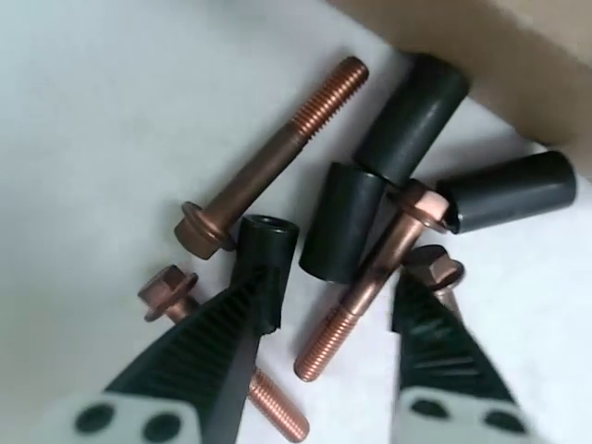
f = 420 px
**Find the true width of the side sleeve seen at (508, 190). In cm, please.**
1.6 cm

**Estimate the physical length of the side sleeve seen at (508, 190) from the picture.
[a] 3.4 cm [b] 5.7 cm**
a

